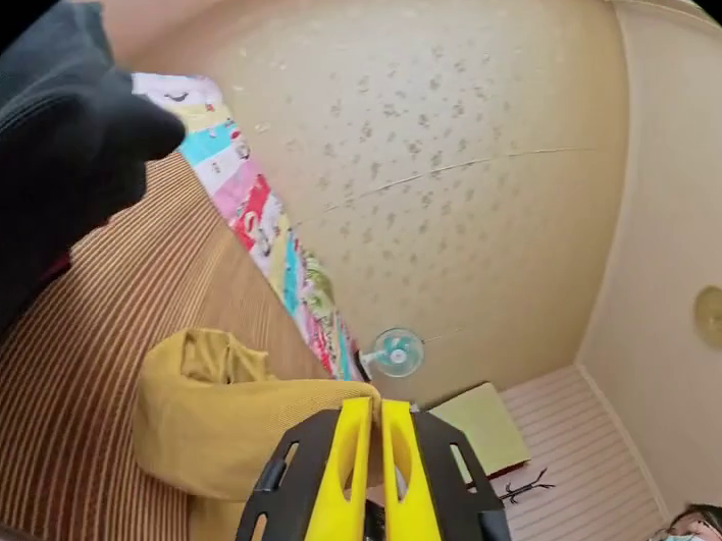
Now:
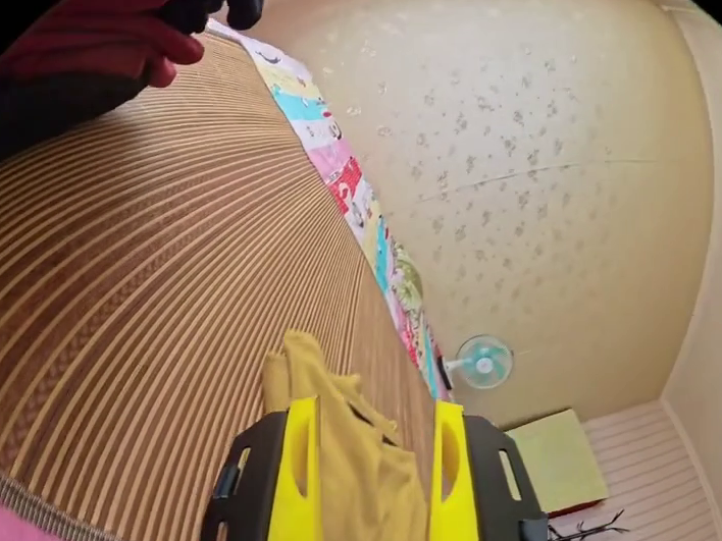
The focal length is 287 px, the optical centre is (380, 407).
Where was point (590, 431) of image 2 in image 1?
[507, 400]
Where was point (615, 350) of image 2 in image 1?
[525, 327]
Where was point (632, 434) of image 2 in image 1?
[550, 399]
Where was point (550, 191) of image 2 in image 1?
[453, 188]
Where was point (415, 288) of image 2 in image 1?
[326, 296]
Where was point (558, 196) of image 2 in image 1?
[460, 194]
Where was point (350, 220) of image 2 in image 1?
[255, 253]
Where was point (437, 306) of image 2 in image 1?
[350, 305]
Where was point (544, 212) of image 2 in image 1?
[446, 210]
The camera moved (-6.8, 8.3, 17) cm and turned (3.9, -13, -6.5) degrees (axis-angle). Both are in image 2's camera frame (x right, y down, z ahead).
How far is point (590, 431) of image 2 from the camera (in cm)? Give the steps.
Same point in image 1: (507, 400)
Lens distortion: too large to triangulate
Depth ≈ 279.9 cm
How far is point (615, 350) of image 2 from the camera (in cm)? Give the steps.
Same point in image 1: (525, 327)
Lens distortion: too large to triangulate
Depth ≈ 206.1 cm
